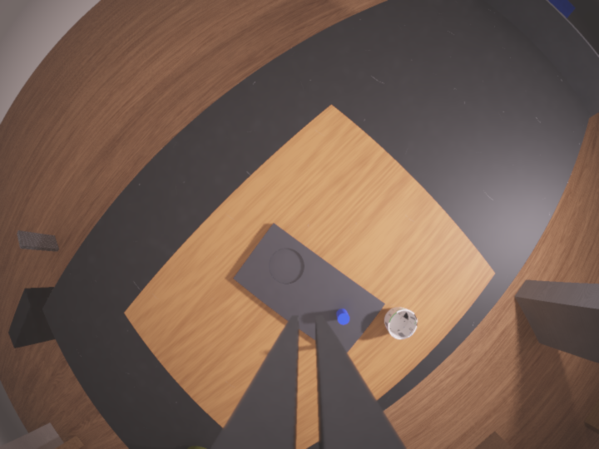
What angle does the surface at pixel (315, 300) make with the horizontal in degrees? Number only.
0
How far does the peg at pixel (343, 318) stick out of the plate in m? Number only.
0.032
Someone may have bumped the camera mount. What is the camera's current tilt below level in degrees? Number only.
81
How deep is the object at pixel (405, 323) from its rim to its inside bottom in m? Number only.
0.031
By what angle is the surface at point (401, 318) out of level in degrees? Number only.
0
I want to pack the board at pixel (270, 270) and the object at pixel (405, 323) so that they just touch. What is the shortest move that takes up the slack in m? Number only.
0.013
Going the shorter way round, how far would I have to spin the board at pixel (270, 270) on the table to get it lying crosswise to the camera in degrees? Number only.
36
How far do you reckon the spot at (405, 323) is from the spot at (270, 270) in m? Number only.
0.231
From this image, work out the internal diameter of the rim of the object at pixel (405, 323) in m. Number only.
0.043
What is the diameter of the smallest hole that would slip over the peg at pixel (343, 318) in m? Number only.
0.016
